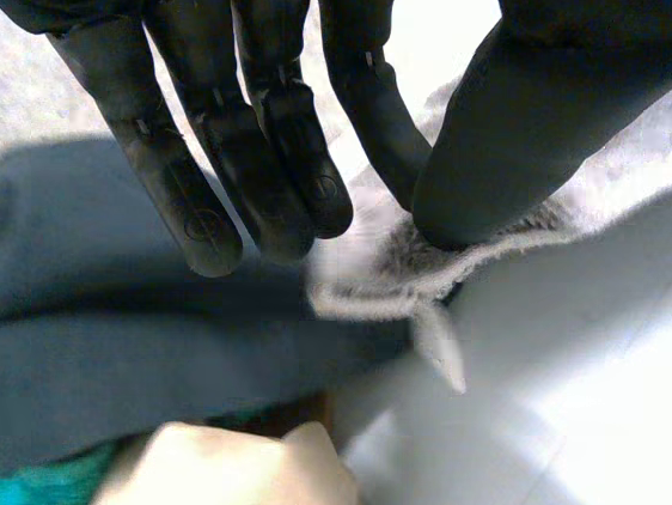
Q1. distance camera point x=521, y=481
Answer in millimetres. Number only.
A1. 170

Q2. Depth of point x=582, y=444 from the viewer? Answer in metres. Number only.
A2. 0.167

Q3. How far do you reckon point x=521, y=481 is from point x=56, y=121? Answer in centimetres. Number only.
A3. 59.7

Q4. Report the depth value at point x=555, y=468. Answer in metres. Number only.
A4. 0.167

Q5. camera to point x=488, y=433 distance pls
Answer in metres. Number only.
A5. 0.191

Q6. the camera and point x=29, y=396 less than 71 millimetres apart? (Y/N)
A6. N

